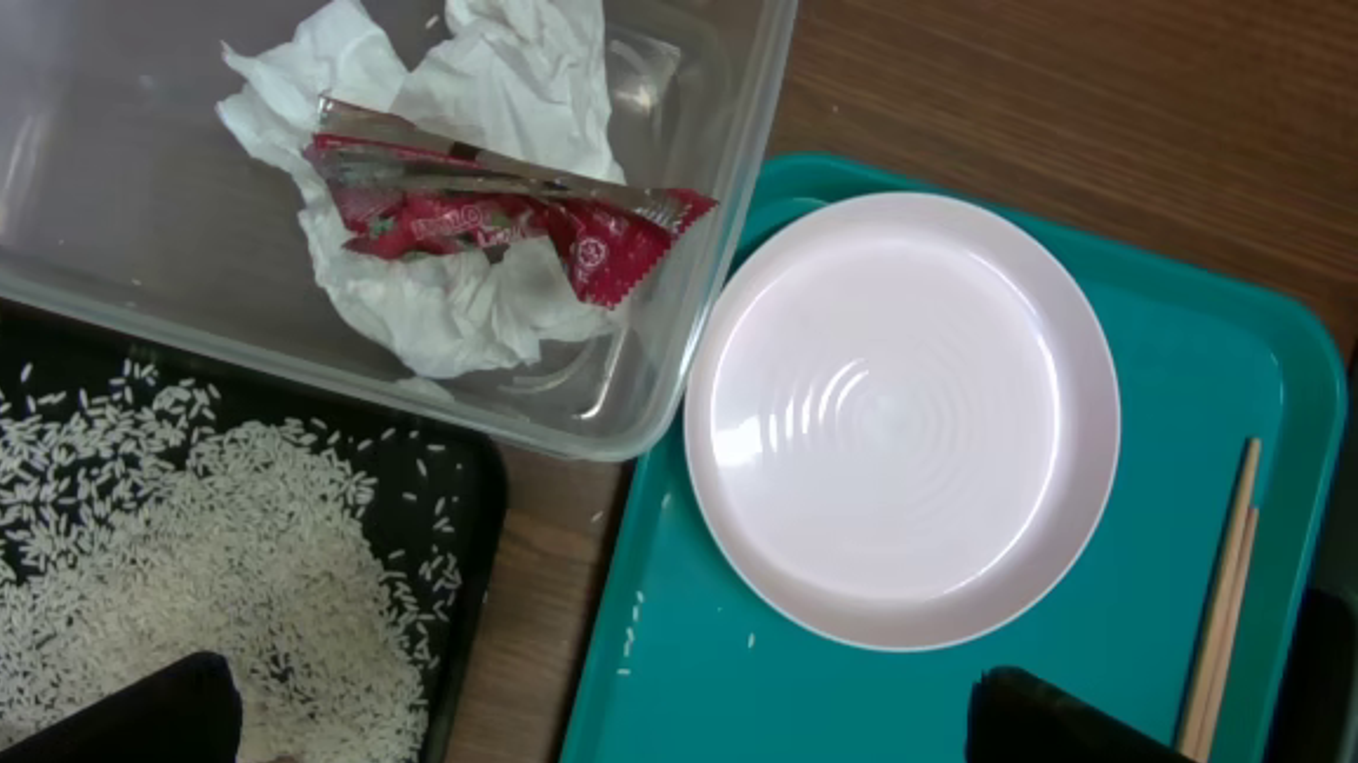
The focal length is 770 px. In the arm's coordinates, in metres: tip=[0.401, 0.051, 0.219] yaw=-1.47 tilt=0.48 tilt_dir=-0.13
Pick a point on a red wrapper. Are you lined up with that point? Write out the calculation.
Red wrapper: pixel (441, 198)
Going straight down, the gripper lands at: (540, 514)
Offset right in the image ~ -0.035 m
Offset up in the image ~ 0.110 m
Image right, in the arm's axes = (cos(yaw), sin(yaw)) = (cos(-1.47), sin(-1.47)) = (0.101, -0.995)
Image up, in the arm's axes = (-sin(yaw), cos(yaw)) = (0.995, 0.101)
Move = offset right * image right + offset up * image up = -0.035 * (0.101, -0.995) + 0.110 * (0.995, 0.101) = (0.106, 0.046) m
Goal = tip + move = (0.401, 0.051) + (0.106, 0.046) = (0.507, 0.097) m
Length of the move = sqrt(0.106**2 + 0.046**2) = 0.116 m
Lined up (within 0.02 m)? 0.116 >= 0.02, so no
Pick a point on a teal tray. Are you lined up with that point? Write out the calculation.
Teal tray: pixel (780, 740)
Going straight down, the gripper lands at: (540, 514)
Offset right in the image ~ 0.104 m
Offset up in the image ~ -0.097 m
Image right, in the arm's axes = (cos(yaw), sin(yaw)) = (cos(-1.47), sin(-1.47)) = (0.101, -0.995)
Image up, in the arm's axes = (-sin(yaw), cos(yaw)) = (0.995, 0.101)
Move = offset right * image right + offset up * image up = 0.104 * (0.101, -0.995) + (-0.097) * (0.995, 0.101) = (-0.086, -0.113) m
Goal = tip + move = (0.401, 0.051) + (-0.086, -0.113) = (0.315, -0.062) m
Length of the move = sqrt((-0.086)**2 + (-0.113)**2) = 0.142 m
Lined up (within 0.02 m)? 0.142 >= 0.02, so no
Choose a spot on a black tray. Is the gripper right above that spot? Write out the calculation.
Black tray: pixel (74, 352)
Going straight down, the gripper lands at: (540, 514)
Offset right in the image ~ -0.182 m
Offset up in the image ~ 0.064 m
Image right, in the arm's axes = (cos(yaw), sin(yaw)) = (cos(-1.47), sin(-1.47)) = (0.101, -0.995)
Image up, in the arm's axes = (-sin(yaw), cos(yaw)) = (0.995, 0.101)
Move = offset right * image right + offset up * image up = -0.182 * (0.101, -0.995) + 0.064 * (0.995, 0.101) = (0.045, 0.188) m
Goal = tip + move = (0.401, 0.051) + (0.045, 0.188) = (0.446, 0.239) m
Length of the move = sqrt(0.045**2 + 0.188**2) = 0.193 m
Lined up (within 0.02 m)? 0.193 >= 0.02, so no
